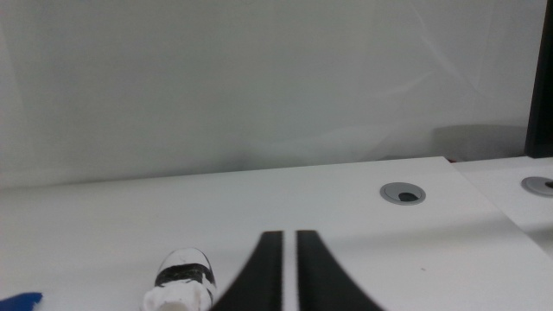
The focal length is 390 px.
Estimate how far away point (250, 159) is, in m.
0.614
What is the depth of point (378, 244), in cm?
41.8
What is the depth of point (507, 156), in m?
0.687
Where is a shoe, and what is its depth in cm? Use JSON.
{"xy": [184, 283], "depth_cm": 27.7}
